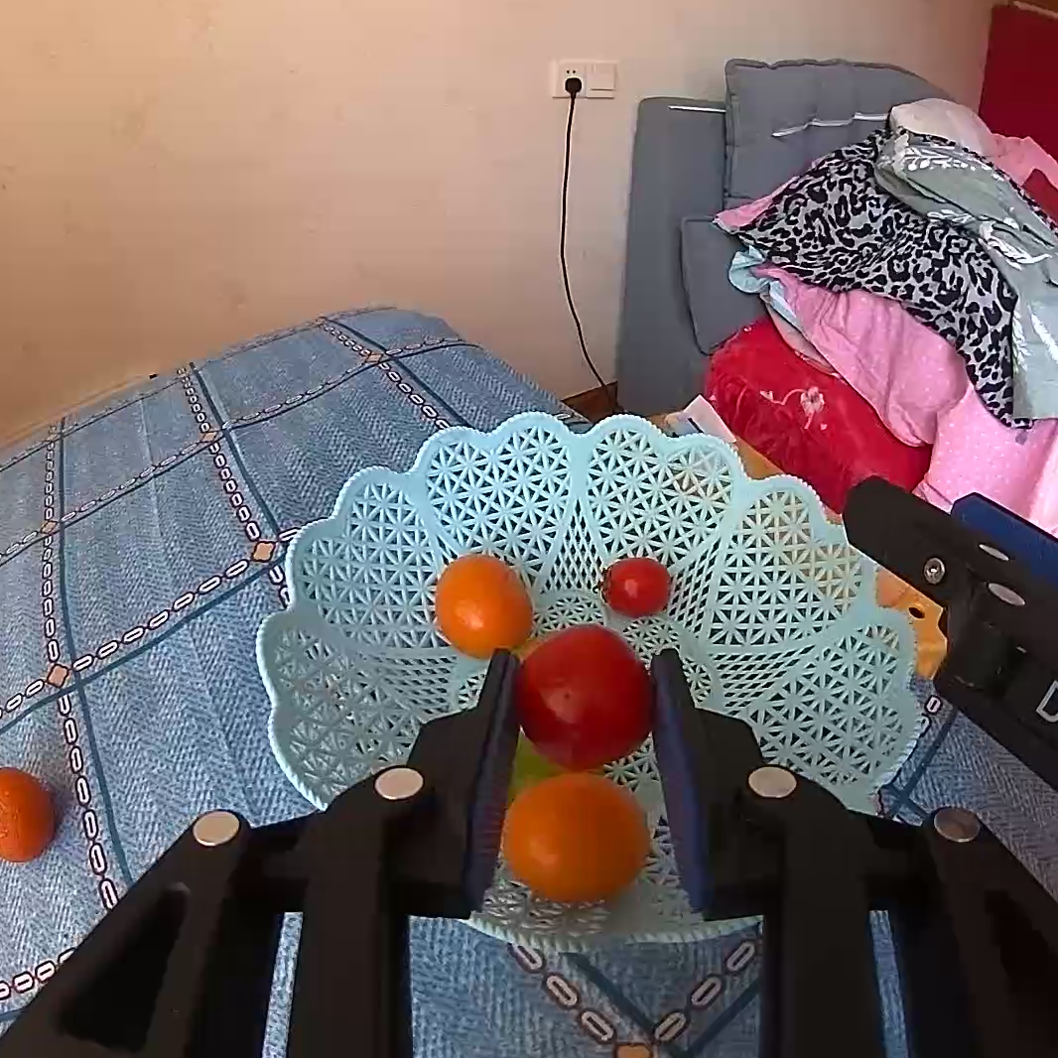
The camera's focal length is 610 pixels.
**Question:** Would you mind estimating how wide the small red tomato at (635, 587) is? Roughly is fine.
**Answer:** ~28 mm

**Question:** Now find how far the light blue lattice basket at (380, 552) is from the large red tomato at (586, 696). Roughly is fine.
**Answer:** ~148 mm

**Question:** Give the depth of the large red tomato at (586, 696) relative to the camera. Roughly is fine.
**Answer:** ~109 mm

